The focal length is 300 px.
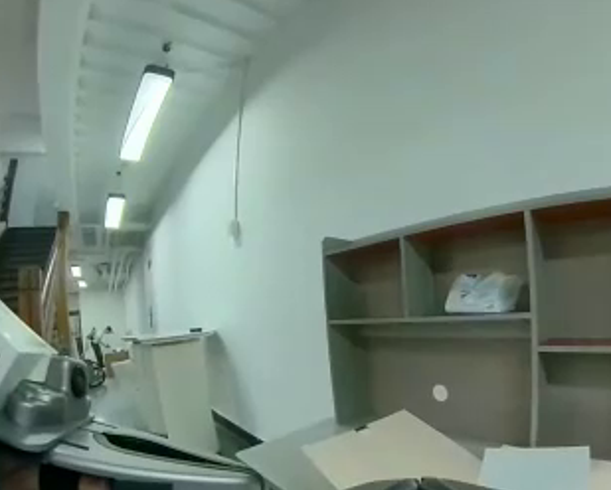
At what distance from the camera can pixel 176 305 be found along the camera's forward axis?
3.175 m

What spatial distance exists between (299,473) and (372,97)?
1.199 meters

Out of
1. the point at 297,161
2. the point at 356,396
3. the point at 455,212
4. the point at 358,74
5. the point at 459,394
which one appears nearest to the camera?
the point at 459,394

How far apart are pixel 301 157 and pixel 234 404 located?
159.6cm

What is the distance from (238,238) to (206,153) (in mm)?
1103

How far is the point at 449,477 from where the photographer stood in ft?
1.332

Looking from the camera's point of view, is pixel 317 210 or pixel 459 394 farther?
pixel 317 210

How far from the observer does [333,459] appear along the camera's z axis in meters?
0.454

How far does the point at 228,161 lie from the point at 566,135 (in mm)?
1992

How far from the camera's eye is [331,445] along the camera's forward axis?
1.626 ft

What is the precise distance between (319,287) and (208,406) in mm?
1264

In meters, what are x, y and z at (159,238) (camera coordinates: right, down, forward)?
(-1.893, -0.149, 4.090)

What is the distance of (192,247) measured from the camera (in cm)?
268.7

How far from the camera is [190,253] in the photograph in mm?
2737

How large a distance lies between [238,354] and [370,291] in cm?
120.3

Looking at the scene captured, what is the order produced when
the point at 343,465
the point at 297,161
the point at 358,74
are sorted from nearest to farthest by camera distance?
the point at 343,465
the point at 358,74
the point at 297,161

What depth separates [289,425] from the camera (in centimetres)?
135.1

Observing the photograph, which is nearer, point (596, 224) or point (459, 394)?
point (596, 224)

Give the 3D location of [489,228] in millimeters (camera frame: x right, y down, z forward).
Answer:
(410, -60, 612)

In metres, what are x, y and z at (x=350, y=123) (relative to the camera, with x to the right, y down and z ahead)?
(0.151, -0.466, 1.167)

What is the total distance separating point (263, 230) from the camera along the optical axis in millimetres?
1632

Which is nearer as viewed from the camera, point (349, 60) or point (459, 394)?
point (459, 394)

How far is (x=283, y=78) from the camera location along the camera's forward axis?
1704mm
